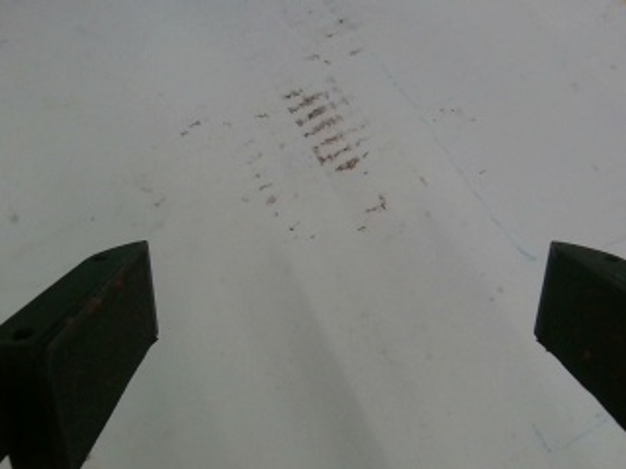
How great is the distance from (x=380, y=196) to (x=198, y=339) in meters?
0.136

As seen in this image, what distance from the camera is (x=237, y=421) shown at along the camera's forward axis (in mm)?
215

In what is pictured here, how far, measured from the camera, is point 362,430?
21.5 centimetres

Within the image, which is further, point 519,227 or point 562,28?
point 562,28

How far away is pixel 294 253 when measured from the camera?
9.83 inches

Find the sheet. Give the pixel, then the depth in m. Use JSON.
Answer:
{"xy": [184, 147], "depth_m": 0.275}

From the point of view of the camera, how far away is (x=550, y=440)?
0.216 m

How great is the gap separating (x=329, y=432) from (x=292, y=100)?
208mm

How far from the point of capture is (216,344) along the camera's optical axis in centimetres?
22.9

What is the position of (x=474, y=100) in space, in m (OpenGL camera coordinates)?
(0.112, 0.093, -0.296)

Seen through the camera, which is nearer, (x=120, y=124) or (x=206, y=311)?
(x=206, y=311)

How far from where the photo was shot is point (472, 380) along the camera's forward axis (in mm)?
226

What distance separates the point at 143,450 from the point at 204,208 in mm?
135

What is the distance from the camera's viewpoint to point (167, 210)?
0.258 metres

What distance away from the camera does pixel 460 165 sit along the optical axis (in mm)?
276

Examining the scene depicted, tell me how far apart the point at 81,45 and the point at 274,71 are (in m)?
0.144

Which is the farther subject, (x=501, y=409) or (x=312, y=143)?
(x=312, y=143)

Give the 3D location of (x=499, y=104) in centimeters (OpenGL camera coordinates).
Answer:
(12.9, 9.0, -29.6)
